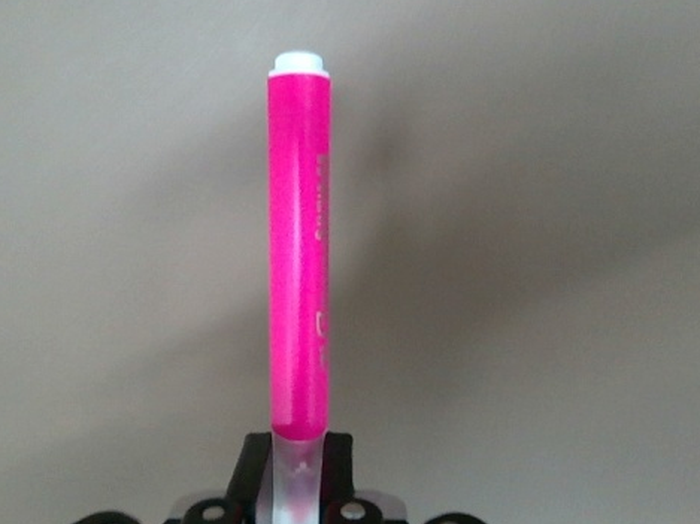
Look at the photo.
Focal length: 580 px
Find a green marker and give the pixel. green marker not found
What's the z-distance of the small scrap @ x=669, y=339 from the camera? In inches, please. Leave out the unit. can't see any small scrap
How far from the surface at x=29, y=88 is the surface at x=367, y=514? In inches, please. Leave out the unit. 7.9
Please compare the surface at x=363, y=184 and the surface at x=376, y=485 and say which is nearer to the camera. surface at x=363, y=184
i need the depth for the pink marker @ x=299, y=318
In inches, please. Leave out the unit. 5.4
